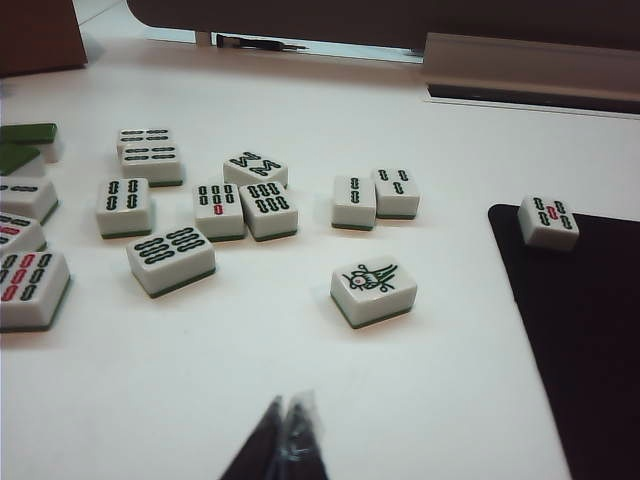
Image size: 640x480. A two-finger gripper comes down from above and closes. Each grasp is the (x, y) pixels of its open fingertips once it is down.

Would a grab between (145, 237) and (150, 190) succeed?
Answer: Yes

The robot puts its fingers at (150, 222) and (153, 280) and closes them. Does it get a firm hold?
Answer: No

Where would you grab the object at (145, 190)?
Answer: [[84, 217], [167, 209]]

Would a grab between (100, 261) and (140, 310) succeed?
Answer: No

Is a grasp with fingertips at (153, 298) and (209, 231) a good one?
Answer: No

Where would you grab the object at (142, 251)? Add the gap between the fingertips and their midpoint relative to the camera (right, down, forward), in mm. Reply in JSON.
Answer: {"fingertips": [[132, 298], [225, 257]], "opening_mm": 63, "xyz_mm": [-93, 22, 287]}

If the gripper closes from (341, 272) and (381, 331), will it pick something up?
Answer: Yes

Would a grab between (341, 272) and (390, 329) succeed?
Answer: Yes

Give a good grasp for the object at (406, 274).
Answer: [[307, 314], [425, 277]]

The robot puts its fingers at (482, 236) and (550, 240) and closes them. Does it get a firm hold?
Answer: No

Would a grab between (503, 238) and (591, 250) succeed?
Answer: Yes

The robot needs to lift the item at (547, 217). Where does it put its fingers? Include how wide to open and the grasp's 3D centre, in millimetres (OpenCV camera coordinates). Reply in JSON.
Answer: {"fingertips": [[495, 225], [587, 237]], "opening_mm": 70, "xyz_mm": [165, -8, 354]}

